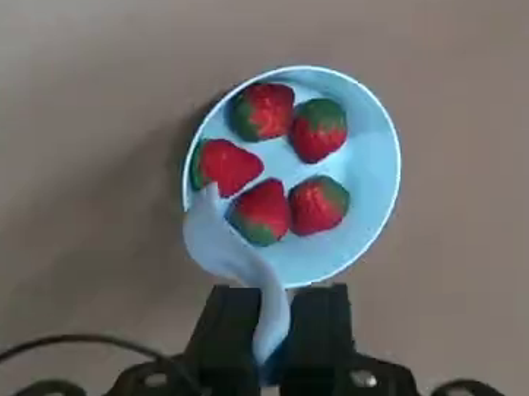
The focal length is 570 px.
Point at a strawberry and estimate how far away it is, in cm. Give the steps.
Pixel: (319, 202)
Edges: (291, 212), (349, 194)
Size in the image = sqrt((349 - 291)^2 + (212 - 194)^2) = 61 px
Physical size: about 3.5 cm
Depth = focal length * physical size / size in the image = 570 * 3.5 / 61 = 32.7 cm
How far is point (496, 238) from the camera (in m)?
0.414
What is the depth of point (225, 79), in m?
0.316
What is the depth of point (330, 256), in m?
0.319
